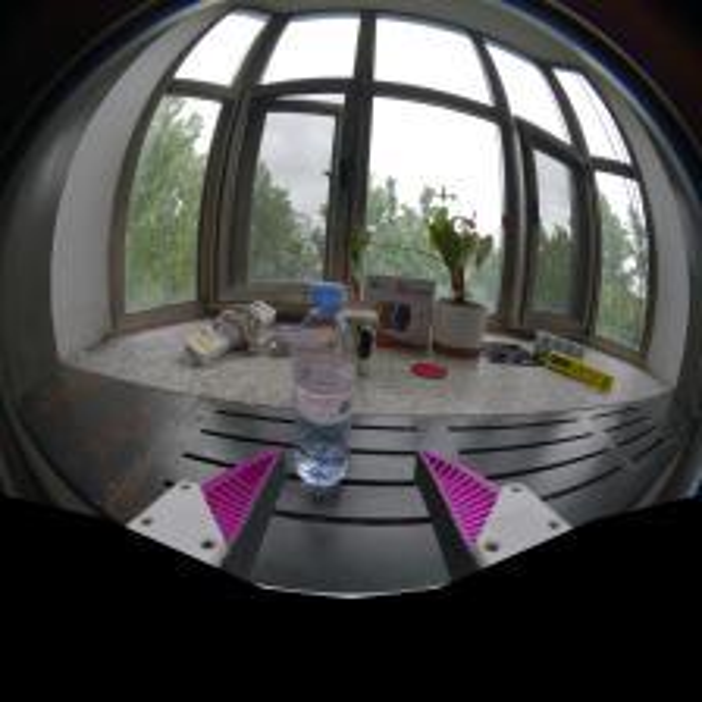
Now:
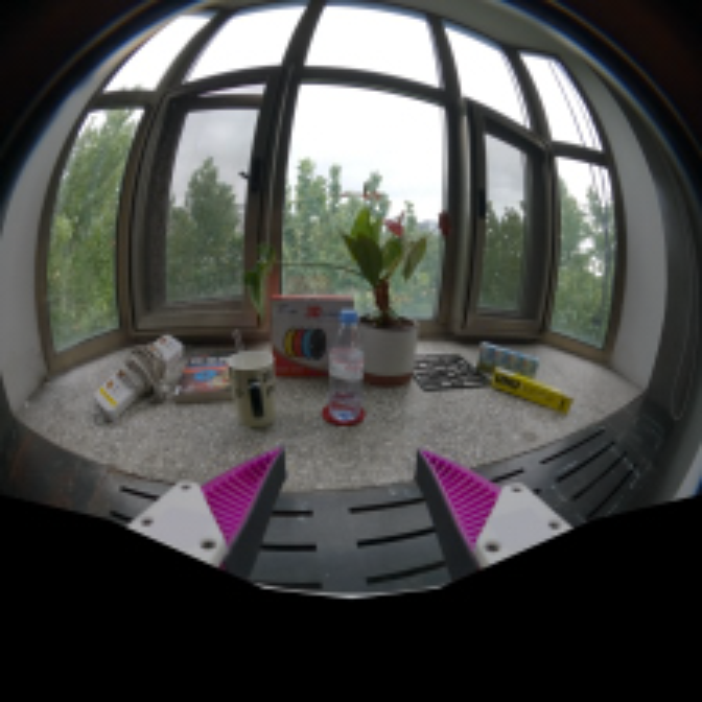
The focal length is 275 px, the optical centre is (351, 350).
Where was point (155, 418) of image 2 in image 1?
[251, 364]
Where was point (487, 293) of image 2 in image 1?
[540, 299]
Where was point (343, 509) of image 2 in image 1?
[443, 427]
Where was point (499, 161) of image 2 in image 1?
[548, 179]
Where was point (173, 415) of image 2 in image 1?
[271, 363]
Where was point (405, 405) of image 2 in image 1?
[478, 370]
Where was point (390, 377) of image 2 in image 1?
[464, 350]
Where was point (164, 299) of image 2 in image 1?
[246, 278]
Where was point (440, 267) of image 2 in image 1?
[500, 268]
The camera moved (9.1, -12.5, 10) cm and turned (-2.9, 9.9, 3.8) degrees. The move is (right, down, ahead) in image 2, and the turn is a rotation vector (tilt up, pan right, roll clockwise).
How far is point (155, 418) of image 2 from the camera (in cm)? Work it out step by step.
Match in image 1: (251, 364)
Lens distortion: too large to triangulate
Depth ≈ 46.9 cm
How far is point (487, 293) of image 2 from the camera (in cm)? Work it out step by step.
Match in image 1: (540, 299)
Lens distortion: too large to triangulate
Depth ≈ 110.1 cm
